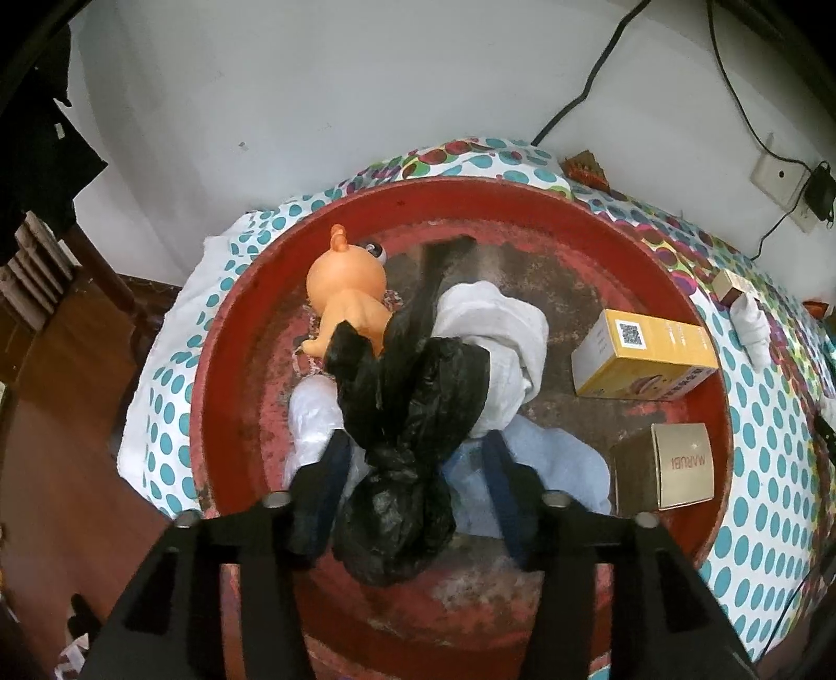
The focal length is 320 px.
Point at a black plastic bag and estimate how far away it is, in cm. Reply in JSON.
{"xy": [410, 405], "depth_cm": 10.7}
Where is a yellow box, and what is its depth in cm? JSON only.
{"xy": [631, 355], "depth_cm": 13.4}
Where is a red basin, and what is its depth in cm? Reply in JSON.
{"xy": [460, 622], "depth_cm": 11.7}
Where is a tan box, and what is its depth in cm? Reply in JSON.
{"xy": [663, 468], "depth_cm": 11.1}
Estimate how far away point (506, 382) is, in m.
0.13
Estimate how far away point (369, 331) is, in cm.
14.6
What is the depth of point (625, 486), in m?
0.14
